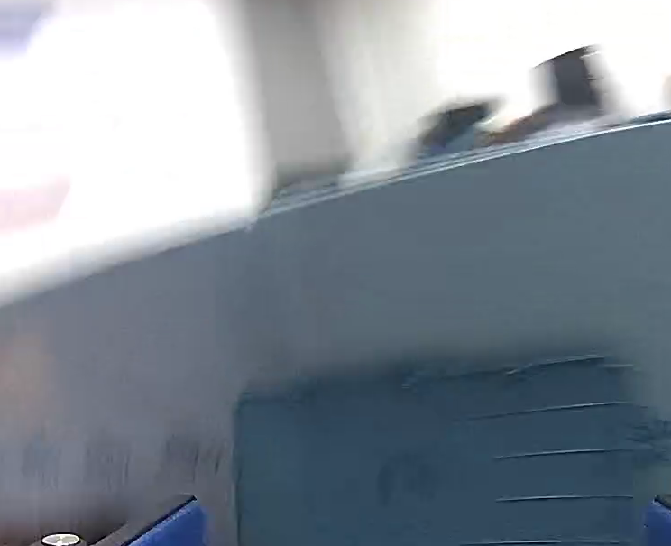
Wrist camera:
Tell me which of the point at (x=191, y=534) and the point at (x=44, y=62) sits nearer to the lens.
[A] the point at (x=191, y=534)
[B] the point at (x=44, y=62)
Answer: A
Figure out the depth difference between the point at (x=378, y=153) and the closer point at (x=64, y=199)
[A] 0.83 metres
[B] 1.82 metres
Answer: B
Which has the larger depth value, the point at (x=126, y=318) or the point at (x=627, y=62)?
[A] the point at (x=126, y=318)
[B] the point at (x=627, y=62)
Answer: B
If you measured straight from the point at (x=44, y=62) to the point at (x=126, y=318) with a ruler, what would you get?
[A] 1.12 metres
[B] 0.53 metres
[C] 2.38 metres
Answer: C
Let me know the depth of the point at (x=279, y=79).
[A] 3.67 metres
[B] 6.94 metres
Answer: A
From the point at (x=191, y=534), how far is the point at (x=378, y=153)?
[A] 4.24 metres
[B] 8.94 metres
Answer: A
